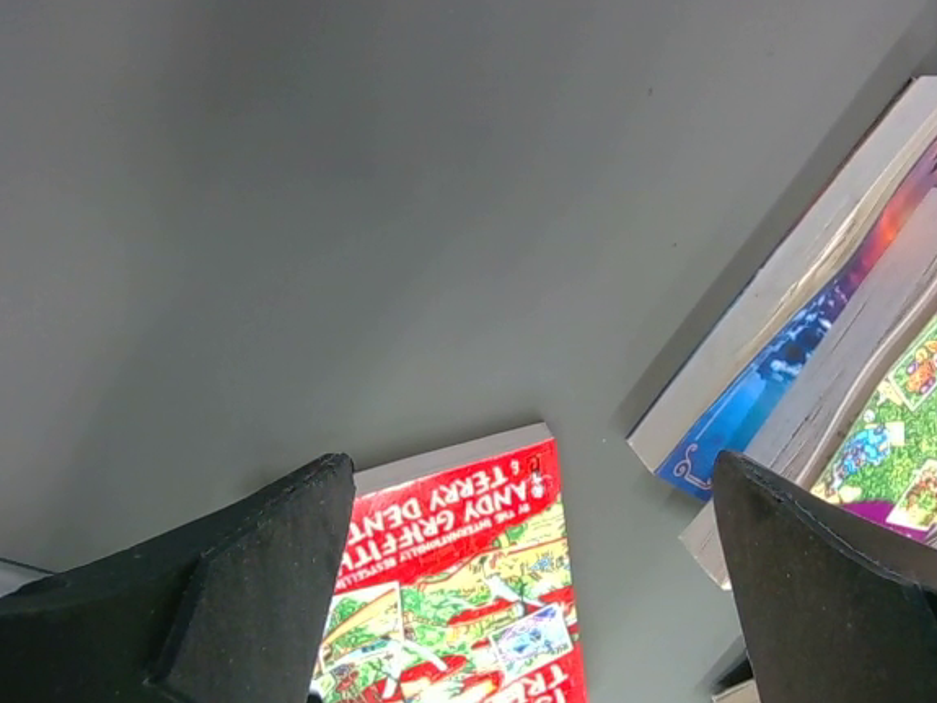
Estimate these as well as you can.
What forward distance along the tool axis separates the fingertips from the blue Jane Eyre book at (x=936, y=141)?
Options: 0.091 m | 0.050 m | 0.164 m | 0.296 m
0.164 m
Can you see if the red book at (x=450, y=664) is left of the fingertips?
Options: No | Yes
Yes
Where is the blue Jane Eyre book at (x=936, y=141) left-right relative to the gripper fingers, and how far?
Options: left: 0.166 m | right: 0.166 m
right: 0.166 m
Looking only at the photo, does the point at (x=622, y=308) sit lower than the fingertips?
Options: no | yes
no
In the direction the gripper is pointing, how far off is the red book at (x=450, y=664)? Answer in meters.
0.015 m
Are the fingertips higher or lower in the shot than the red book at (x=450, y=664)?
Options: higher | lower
higher
